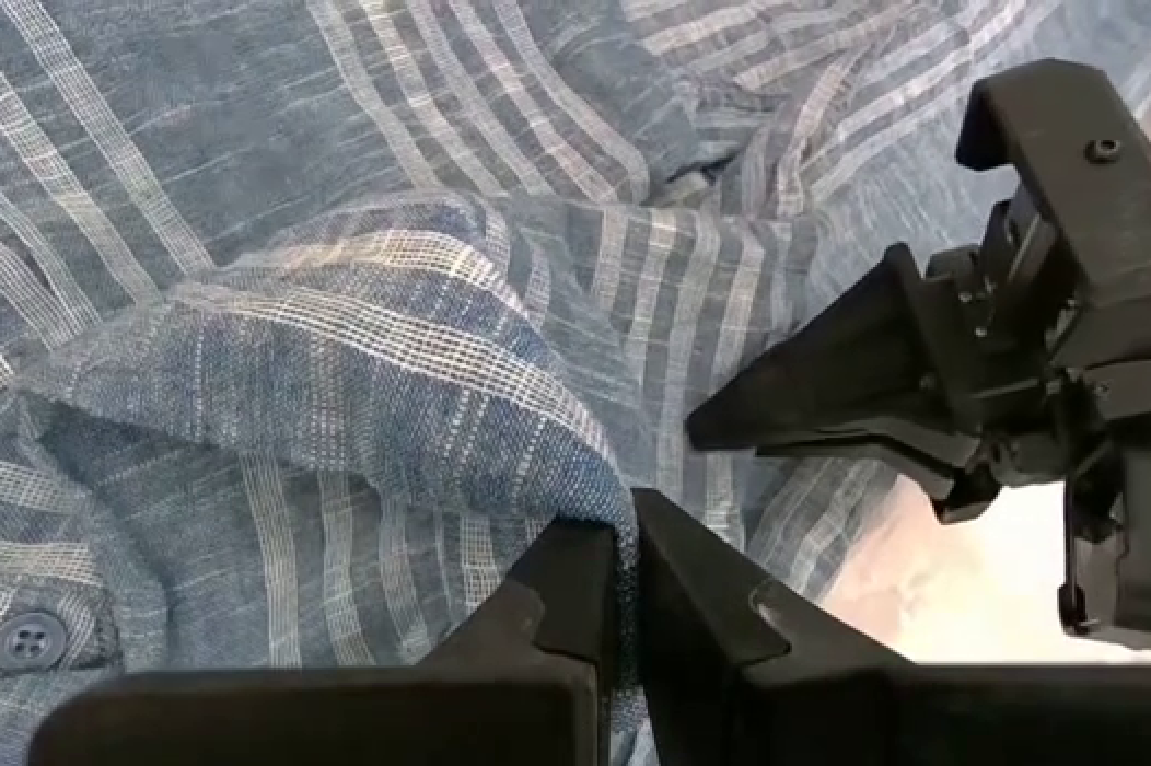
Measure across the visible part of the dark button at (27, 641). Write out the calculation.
True size ≈ 1.2 cm
Endpoints: (26, 614), (30, 670)
Size in the image = √((30 - 26)² + (670 - 614)²) = 56 px
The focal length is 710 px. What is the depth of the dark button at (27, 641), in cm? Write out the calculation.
Depth = focal length · true size / size in the image = 710 · 1.2 / 56 = 15.2 cm
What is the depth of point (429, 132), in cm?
21.4
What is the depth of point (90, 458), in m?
0.157
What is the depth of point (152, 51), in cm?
18.6
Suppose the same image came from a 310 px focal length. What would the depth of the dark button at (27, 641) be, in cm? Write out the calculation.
Depth = focal length · true size / size in the image = 310 · 1.2 / 56 = 6.6 cm
